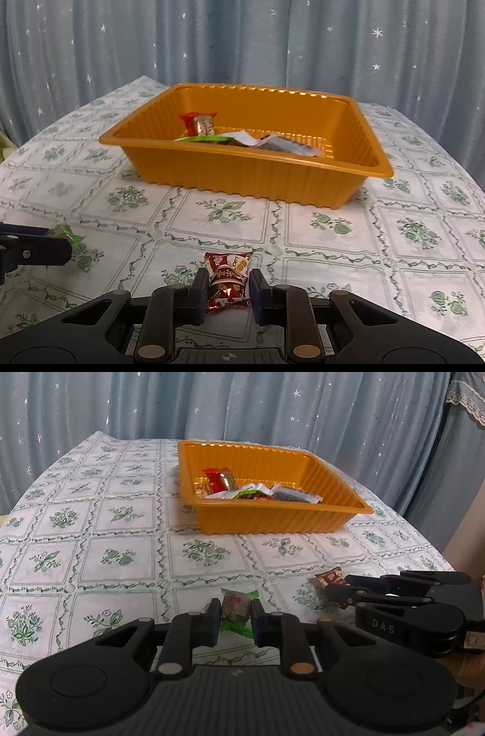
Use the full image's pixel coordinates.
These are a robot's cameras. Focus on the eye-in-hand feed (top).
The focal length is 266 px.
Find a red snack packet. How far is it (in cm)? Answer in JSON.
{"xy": [228, 280], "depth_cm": 13.7}
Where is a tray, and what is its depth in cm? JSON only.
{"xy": [247, 175], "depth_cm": 23.8}
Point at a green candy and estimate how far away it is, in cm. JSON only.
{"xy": [65, 233], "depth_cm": 16.1}
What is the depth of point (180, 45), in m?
0.67
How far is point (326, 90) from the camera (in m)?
0.69
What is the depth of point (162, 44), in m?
0.67
